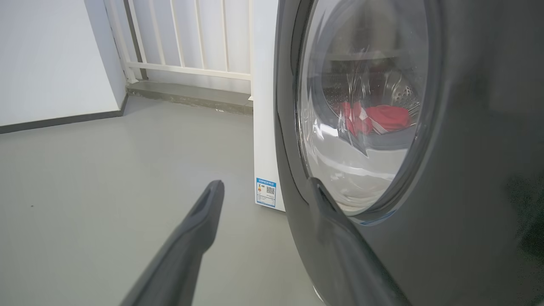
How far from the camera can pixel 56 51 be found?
1.039 meters

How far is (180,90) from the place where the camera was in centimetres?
141.0

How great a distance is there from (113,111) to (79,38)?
426mm

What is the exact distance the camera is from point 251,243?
1.929 feet

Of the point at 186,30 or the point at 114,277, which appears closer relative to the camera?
the point at 114,277

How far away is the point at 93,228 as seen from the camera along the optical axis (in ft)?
1.983

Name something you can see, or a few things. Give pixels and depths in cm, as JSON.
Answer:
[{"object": "low grey kerb", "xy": [187, 96], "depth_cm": 134.1}, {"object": "white railing", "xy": [199, 38], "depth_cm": 117.5}, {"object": "bare white wall", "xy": [46, 59], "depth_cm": 103.8}, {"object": "smooth grey floor", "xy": [84, 204], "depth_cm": 68.2}]

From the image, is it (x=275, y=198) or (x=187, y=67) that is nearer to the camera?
(x=275, y=198)

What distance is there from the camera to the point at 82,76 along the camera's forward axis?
1139 millimetres

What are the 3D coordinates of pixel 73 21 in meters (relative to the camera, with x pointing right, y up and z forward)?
(-1.023, 0.665, 1.010)

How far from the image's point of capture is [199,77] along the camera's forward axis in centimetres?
139.6

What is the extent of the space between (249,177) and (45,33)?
1.290m

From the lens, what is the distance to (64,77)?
110.8 cm

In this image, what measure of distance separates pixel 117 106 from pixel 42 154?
1.582ft

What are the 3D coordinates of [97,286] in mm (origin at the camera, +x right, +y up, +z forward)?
(-409, -323, 468)

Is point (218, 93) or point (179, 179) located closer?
point (179, 179)

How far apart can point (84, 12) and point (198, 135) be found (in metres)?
0.863

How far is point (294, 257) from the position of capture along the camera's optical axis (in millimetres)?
553
